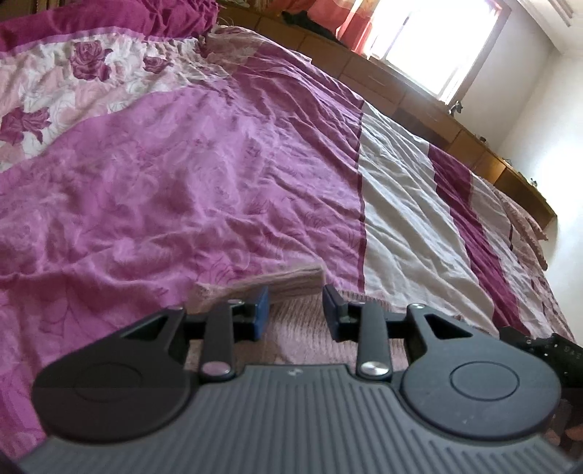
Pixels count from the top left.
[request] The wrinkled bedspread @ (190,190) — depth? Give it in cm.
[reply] 26.0
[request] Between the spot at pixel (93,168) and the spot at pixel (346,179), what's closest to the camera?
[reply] spot at pixel (93,168)
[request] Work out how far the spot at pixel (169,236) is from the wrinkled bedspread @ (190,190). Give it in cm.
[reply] 6.9
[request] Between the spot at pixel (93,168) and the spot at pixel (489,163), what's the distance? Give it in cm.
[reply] 260.0
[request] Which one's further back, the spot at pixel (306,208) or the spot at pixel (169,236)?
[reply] spot at pixel (306,208)
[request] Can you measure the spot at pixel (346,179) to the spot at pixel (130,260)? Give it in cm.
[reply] 39.0
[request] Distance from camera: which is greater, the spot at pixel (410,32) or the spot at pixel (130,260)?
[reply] spot at pixel (410,32)
